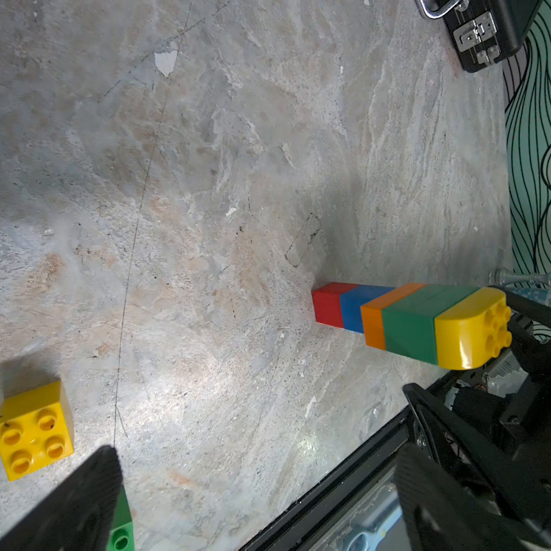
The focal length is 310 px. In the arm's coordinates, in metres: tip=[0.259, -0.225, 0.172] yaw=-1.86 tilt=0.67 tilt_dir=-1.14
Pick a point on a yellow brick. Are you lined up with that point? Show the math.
Yellow brick: at (34, 418)
Going straight down, the gripper lands at: (147, 342)
Error right in the picture ≈ -0.068 m
Error up in the picture ≈ -0.023 m
Picture right, in the arm's axes = (cos(yaw), sin(yaw)) = (cos(-1.86), sin(-1.86)) = (-0.285, -0.958)
Picture up, in the arm's axes = (-sin(yaw), cos(yaw)) = (0.958, -0.285)
Move = error right × picture right + error up × picture up = -0.068 × (-0.285, -0.958) + (-0.023) × (0.958, -0.285) = (-0.003, 0.072) m
Target = tip + move = (0.259, -0.225) + (-0.003, 0.072) = (0.256, -0.153) m
Length of the move = √((-0.003)² + 0.072²) = 0.072 m
Lined up (within 0.02 m)? 0.072 ≥ 0.02, so no
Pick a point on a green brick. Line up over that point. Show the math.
Green brick: at (407, 318)
Going straight down, the gripper lands at: (147, 342)
Error right in the picture ≈ 0.150 m
Error up in the picture ≈ 0.021 m
Picture right, in the arm's axes = (cos(yaw), sin(yaw)) = (cos(-1.86), sin(-1.86)) = (-0.285, -0.958)
Picture up, in the arm's axes = (-sin(yaw), cos(yaw)) = (0.958, -0.285)
Move = error right × picture right + error up × picture up = 0.150 × (-0.285, -0.958) + 0.021 × (0.958, -0.285) = (-0.023, -0.150) m
Target = tip + move = (0.259, -0.225) + (-0.023, -0.150) = (0.236, -0.375) m
Length of the move = √((-0.023)² + (-0.150)²) = 0.152 m
Lined up before moving (within 0.02 m)? 0.152 ≥ 0.02, so no
